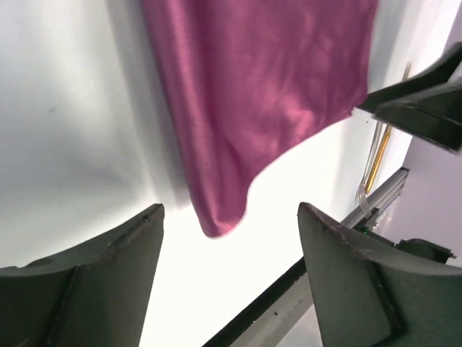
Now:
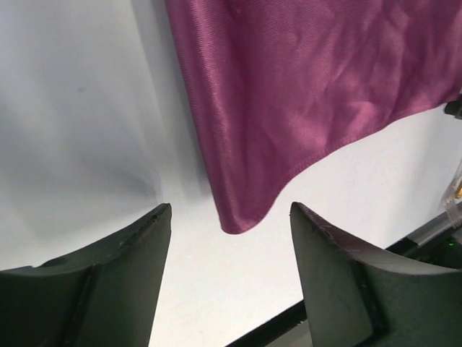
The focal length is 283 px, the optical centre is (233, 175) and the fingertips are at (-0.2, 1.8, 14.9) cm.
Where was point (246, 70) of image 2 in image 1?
[212, 87]
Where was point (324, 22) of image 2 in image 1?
[272, 45]
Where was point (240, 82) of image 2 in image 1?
[207, 97]
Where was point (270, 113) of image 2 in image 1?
[232, 123]
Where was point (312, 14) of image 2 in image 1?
[263, 38]
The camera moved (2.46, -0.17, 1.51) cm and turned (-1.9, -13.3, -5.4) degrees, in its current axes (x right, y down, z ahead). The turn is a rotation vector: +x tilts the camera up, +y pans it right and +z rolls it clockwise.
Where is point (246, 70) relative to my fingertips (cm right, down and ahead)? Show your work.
Match in image 1: (212, 87)
Lens distortion: small
With the camera's turn undone = (212, 87) rotated by (1.9, 13.3, 5.4) degrees = (287, 77)
Parallax in x = 287 - 246 = 41 px
Pixels from centre = 287 - 233 = 54 px
Depth = (focal length * move right - pixels from centre * move ahead) / parallax = (283 * 2.46 - 54 * 1.51) / 41 = (696.18 - 81.54) / 41 = 614.64 / 41 = 15.0 cm
Right of the camera = (x - centre x) * depth / focal length = (246 - 233) * 15.0 / 283 = 0.7 cm
Down from the camera = (y - centre y) * depth / focal length = (70 - 175) * 15.0 / 283 = -5.6 cm
Offset = (right, down, depth) - fingertips = (0.7, -5.6, 15.0) - (-0.2, 1.8, 14.9) = (0.9, -7.4, 0.1) cm
Between the fingers? no
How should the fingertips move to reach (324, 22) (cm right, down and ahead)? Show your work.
Match in image 1: (272, 45)
Lens distortion: small
With the camera's turn undone = (272, 45) rotated by (1.9, 13.3, 5.4) degrees = (358, 32)
Parallax in x = 358 - 324 = 34 px
Pixels from centre = 358 - 233 = 125 px
Depth = (focal length * move right - pixels from centre * move ahead) / parallax = (283 * 2.46 - 125 * 1.51) / 34 = (696.18 - 188.75) / 34 = 507.43 / 34 = 14.9 cm
Right of the camera = (x - centre x) * depth / focal length = (324 - 233) * 14.9 / 283 = 4.8 cm
Down from the camera = (y - centre y) * depth / focal length = (22 - 175) * 14.9 / 283 = -8.1 cm
Offset = (right, down, depth) - fingertips = (4.8, -8.1, 14.9) - (-0.2, 1.8, 14.9) = (5.0, -9.9, 0.0) cm
Between the fingers? no
